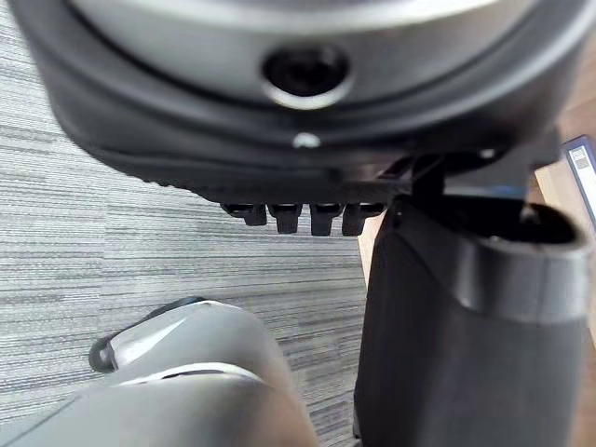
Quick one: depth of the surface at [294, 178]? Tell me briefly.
The range from the camera to the surface at [294, 178] is 64 millimetres.
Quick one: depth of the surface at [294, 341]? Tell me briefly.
The range from the camera to the surface at [294, 341] is 626 millimetres.
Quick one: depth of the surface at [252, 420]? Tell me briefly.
The range from the camera to the surface at [252, 420] is 121 millimetres.
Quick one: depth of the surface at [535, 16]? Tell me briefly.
The range from the camera to the surface at [535, 16] is 37 millimetres.
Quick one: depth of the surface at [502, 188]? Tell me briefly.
The range from the camera to the surface at [502, 188] is 51 millimetres.
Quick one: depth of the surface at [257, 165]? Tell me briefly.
The range from the camera to the surface at [257, 165] is 57 millimetres.
